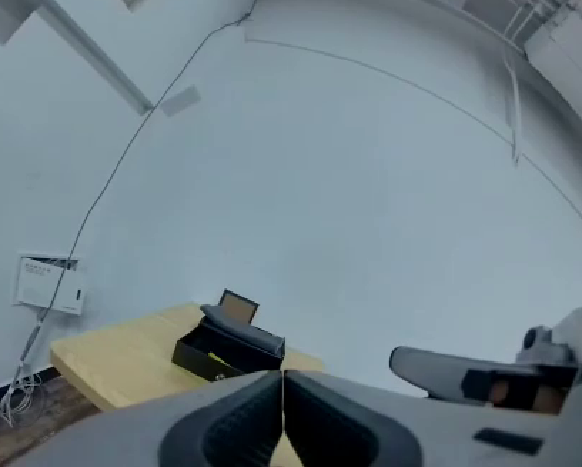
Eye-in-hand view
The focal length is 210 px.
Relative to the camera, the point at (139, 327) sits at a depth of 44.5cm.
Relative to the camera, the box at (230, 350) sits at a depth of 49.1cm.
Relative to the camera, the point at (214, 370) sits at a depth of 37.2cm.
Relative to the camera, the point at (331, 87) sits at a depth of 94.2cm.
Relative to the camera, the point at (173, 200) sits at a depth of 86.9cm.
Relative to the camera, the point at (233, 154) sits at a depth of 89.7cm.
